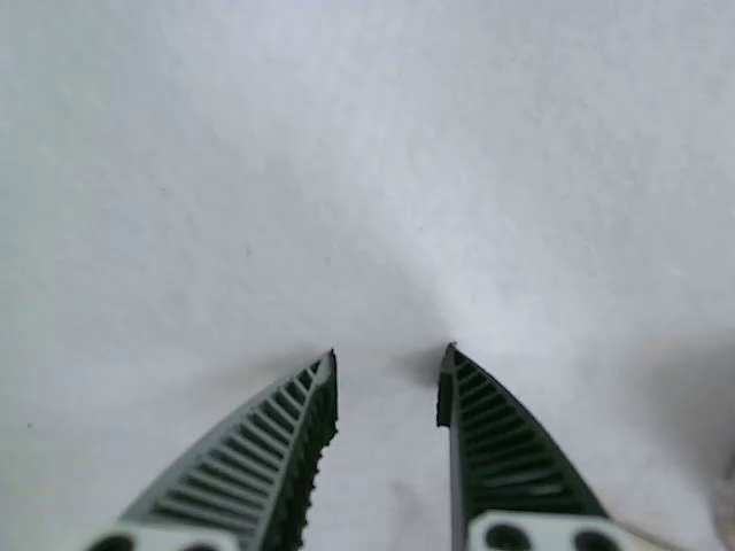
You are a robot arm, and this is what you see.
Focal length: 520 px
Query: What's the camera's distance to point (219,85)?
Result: Around 12 cm.
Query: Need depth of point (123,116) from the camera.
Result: Around 12 cm.
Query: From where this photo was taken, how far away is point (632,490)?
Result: Around 13 cm.
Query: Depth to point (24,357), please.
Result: Around 13 cm.
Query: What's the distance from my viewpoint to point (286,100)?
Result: Around 12 cm.
